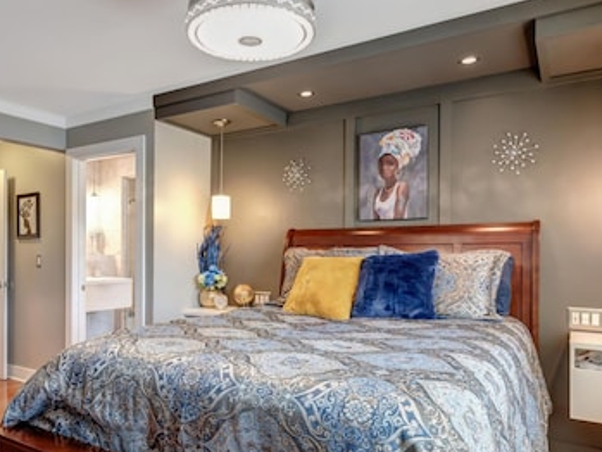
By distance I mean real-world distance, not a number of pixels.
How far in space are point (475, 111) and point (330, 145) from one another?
1.00 m

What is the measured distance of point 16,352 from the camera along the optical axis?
4440mm

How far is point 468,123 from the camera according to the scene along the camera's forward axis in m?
3.49

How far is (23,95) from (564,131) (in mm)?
3683

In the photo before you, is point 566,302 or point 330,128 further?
point 330,128

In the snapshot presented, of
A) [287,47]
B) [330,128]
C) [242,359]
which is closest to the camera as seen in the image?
[242,359]

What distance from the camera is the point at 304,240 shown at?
12.8ft

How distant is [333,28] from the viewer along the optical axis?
2846 mm

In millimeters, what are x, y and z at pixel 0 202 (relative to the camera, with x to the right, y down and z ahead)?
(-2834, -223, 4402)

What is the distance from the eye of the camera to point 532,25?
2719 mm

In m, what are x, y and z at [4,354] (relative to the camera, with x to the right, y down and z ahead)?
(-2.80, 1.21, 4.34)

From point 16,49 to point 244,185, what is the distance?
2000 millimetres

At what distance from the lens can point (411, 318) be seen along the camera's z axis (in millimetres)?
2840

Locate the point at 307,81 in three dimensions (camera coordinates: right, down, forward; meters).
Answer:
(0.02, -0.94, 3.42)

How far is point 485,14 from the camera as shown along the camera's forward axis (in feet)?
9.00

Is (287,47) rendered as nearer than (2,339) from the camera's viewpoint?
Yes

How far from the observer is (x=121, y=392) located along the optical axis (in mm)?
1621

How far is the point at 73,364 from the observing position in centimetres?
177

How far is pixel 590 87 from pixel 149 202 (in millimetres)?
2937

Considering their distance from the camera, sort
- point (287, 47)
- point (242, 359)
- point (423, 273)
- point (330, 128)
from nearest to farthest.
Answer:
point (242, 359) → point (287, 47) → point (423, 273) → point (330, 128)

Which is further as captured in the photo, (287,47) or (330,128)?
(330,128)

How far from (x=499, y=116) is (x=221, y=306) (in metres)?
2.39

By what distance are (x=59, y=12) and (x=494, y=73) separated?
8.44ft
